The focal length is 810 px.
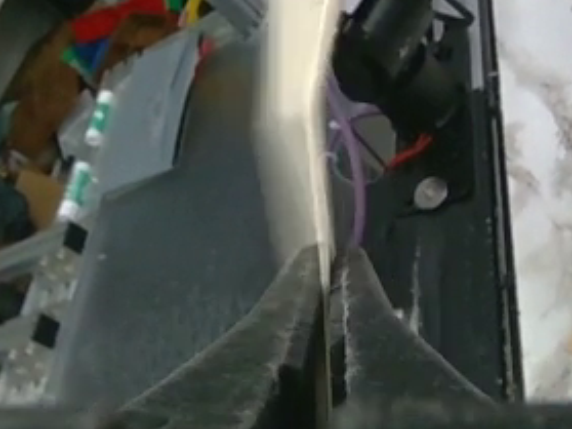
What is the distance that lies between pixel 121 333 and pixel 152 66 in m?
0.387

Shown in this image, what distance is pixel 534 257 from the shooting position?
1.769 ft

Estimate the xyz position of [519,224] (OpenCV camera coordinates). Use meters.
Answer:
(0.166, 0.007, 0.561)

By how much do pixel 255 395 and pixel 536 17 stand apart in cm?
64.1

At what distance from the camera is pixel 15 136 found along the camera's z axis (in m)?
2.634

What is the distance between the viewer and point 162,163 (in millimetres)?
908

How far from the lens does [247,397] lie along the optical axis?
8.1cm

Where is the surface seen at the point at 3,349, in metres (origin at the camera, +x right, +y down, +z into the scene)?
(-0.298, 0.142, 0.893)

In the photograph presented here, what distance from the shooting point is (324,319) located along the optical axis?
108mm

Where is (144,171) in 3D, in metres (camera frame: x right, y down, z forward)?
(-0.159, -0.050, 0.929)

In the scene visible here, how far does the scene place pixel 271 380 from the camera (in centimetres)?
8.6

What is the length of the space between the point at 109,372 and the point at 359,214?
297 millimetres

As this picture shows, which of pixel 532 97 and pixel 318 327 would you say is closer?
pixel 318 327

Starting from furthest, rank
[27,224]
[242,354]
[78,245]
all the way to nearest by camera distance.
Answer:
1. [27,224]
2. [78,245]
3. [242,354]

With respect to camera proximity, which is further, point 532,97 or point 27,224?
point 27,224

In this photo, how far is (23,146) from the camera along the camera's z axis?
101.28 inches

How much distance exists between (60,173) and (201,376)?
8.262ft

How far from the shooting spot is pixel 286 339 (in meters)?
0.098

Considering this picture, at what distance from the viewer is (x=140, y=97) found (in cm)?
102.6

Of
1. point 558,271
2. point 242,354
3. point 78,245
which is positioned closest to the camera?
point 242,354

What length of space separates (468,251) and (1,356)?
0.557 metres

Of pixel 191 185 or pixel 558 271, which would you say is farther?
pixel 191 185

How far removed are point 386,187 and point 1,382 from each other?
48.6 centimetres
